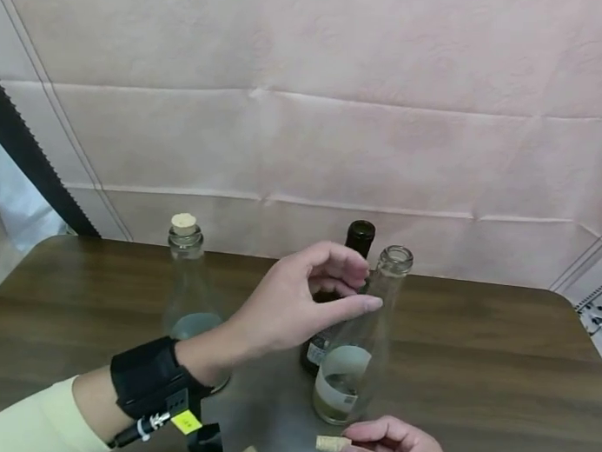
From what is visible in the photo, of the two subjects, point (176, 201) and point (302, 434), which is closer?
point (302, 434)

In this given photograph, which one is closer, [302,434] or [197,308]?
[197,308]

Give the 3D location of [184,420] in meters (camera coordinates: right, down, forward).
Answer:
(-0.092, 0.169, 0.316)

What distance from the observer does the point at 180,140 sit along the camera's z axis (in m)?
0.569

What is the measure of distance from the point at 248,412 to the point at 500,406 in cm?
36.1

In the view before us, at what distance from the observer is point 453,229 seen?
0.683m

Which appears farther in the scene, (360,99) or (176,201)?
(176,201)

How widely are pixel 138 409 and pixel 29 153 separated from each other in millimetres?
455

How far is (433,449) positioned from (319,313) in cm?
19.5

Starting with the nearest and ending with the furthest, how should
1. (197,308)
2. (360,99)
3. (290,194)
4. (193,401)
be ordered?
(193,401) → (197,308) → (360,99) → (290,194)

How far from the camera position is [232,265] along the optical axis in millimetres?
787

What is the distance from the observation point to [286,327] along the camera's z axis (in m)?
0.339

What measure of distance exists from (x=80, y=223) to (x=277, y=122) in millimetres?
439

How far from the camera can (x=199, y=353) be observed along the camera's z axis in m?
0.331

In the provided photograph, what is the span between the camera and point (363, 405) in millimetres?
519

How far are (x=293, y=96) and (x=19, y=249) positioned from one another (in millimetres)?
562

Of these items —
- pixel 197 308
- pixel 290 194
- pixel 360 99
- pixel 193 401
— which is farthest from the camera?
pixel 290 194

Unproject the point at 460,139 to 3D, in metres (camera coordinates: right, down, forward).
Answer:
(0.209, -0.125, 0.546)

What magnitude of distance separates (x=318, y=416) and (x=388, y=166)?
15.46 inches

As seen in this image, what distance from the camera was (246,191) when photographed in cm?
64.6

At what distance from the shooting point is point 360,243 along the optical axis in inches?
17.00

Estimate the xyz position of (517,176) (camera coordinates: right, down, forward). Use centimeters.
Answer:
(31.0, -7.9, 59.1)

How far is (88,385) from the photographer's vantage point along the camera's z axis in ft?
1.068
